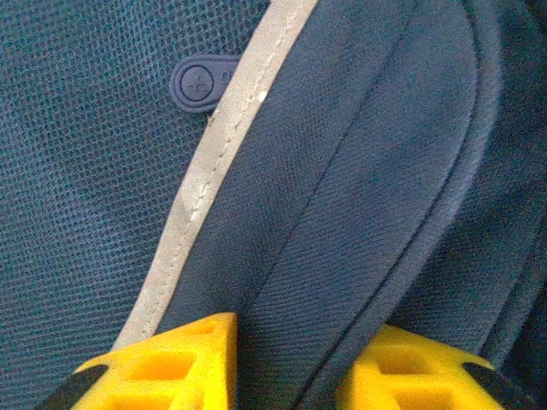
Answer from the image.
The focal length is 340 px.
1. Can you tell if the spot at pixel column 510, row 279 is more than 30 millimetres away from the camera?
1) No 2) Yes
2
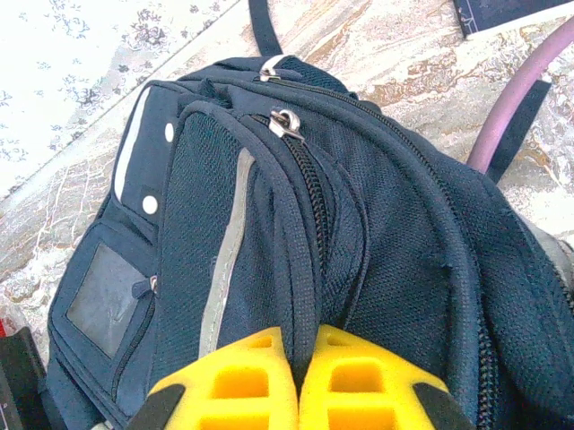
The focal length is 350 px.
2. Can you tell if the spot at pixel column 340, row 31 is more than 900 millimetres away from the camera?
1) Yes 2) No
2
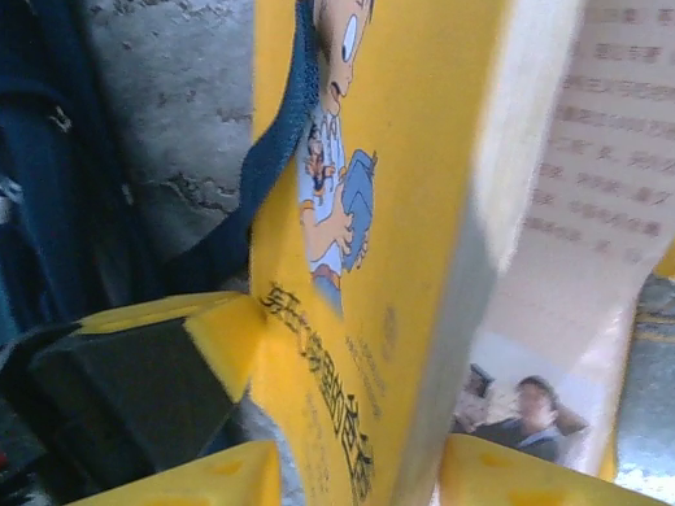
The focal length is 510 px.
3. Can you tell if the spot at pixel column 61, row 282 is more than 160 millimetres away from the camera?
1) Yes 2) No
1
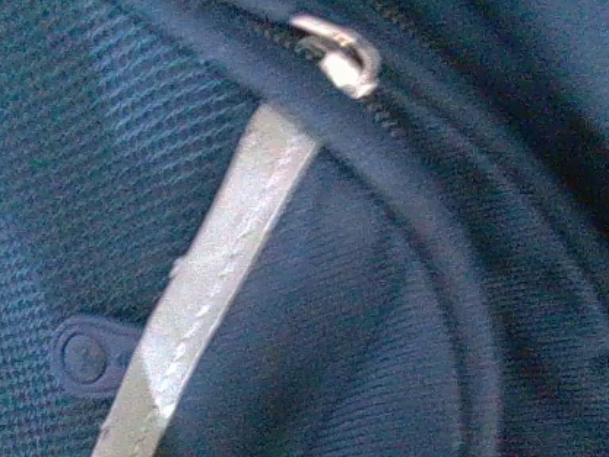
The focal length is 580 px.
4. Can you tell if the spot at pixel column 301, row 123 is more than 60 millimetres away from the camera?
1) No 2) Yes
2
